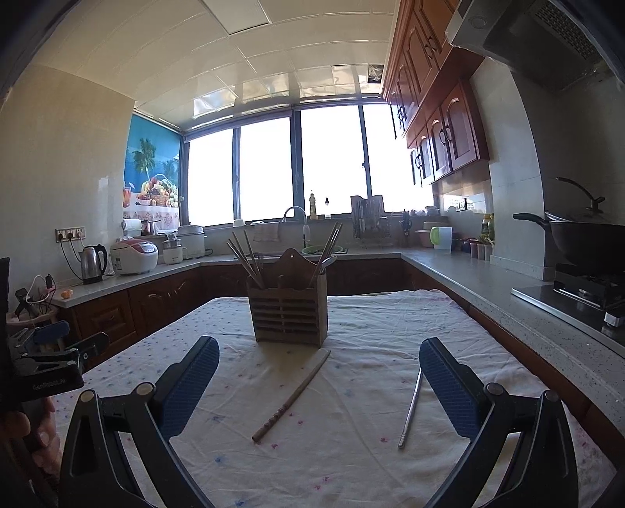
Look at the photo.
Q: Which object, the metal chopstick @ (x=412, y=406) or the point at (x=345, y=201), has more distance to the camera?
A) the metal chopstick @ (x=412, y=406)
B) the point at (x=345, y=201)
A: B
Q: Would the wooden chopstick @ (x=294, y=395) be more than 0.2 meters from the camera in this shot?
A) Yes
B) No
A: A
